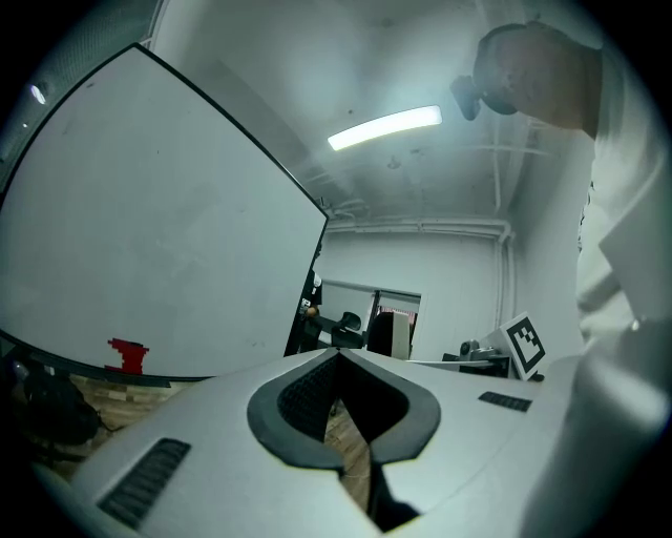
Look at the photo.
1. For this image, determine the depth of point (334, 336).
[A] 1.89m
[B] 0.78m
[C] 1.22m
A
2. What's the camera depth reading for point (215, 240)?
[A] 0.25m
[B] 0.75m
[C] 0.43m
C
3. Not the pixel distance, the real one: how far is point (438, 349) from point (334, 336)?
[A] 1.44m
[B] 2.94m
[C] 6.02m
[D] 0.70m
A
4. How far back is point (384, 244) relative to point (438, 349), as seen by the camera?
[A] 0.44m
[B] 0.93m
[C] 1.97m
B
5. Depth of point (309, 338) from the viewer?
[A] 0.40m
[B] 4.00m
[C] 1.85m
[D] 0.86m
C
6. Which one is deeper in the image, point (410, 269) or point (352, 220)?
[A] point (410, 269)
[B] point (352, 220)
B
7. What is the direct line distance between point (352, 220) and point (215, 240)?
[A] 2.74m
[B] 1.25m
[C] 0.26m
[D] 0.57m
A
